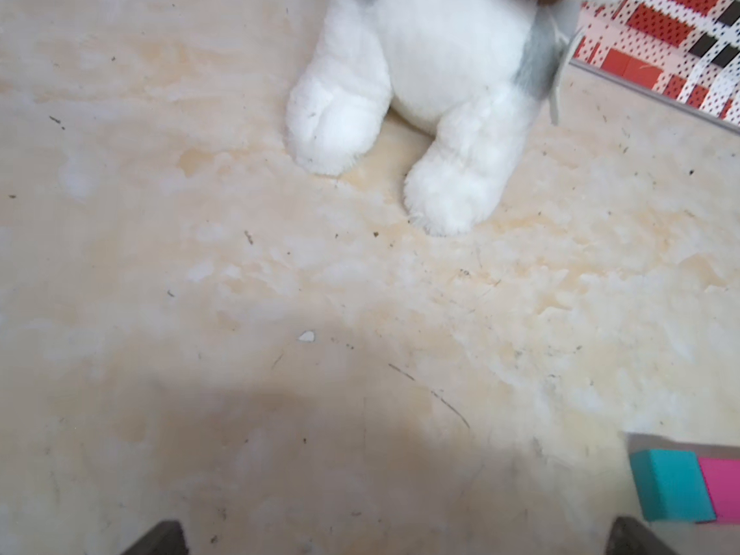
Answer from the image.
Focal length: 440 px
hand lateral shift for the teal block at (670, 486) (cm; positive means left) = -13.3
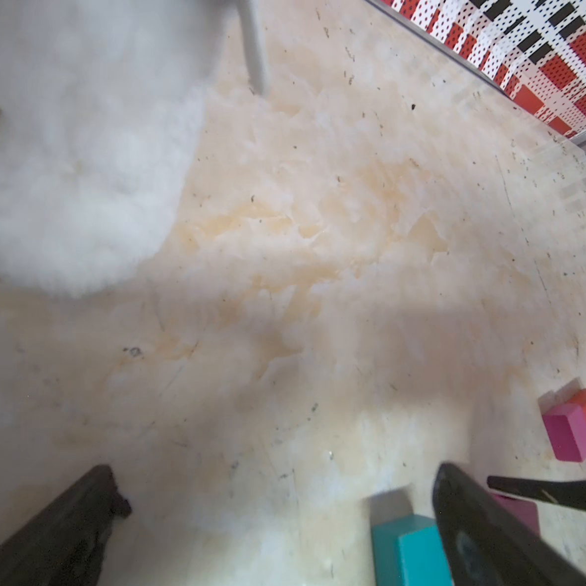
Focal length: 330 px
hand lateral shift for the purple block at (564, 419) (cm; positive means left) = -20.6
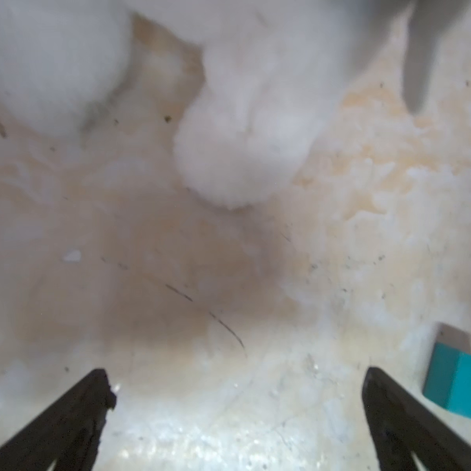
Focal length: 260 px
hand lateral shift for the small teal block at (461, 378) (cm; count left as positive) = -12.1
